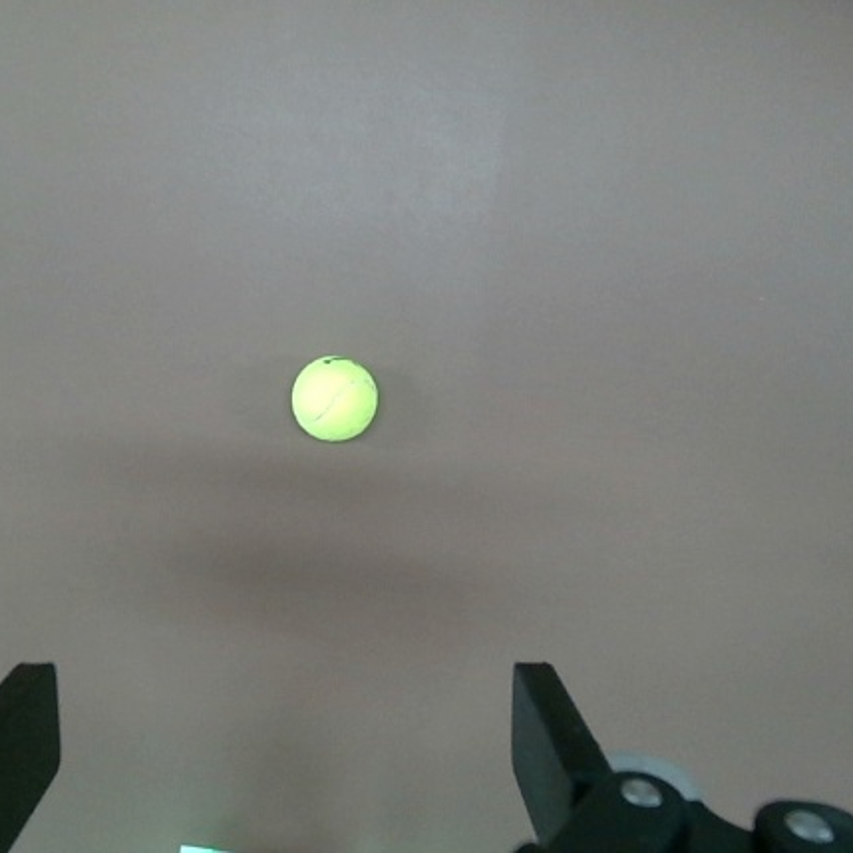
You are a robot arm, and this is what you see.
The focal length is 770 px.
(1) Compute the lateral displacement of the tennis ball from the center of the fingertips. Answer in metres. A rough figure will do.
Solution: right 0.01
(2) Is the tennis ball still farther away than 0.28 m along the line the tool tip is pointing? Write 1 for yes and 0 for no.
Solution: 1
